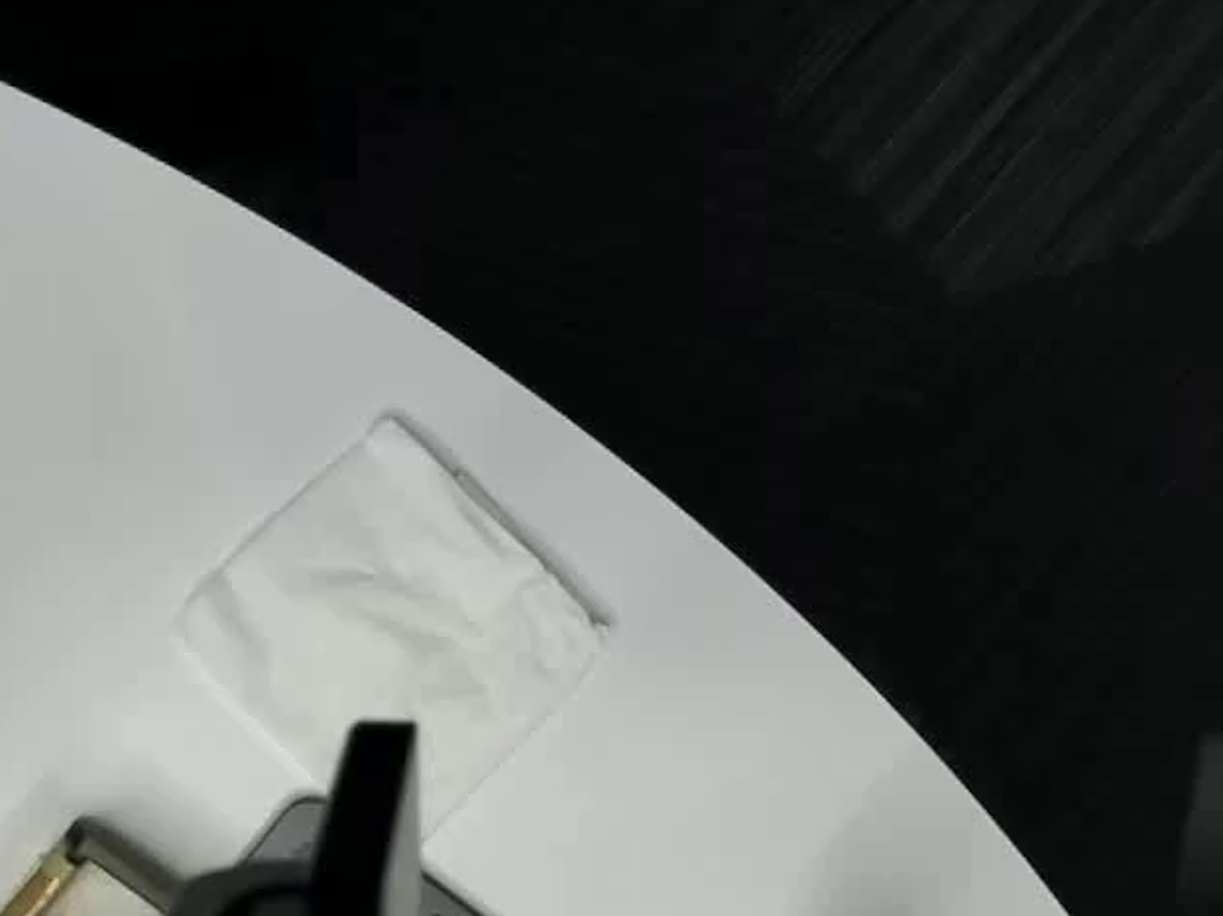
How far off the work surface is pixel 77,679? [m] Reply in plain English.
Relative to the work surface, the height of pixel 77,679 is 0.000 m.
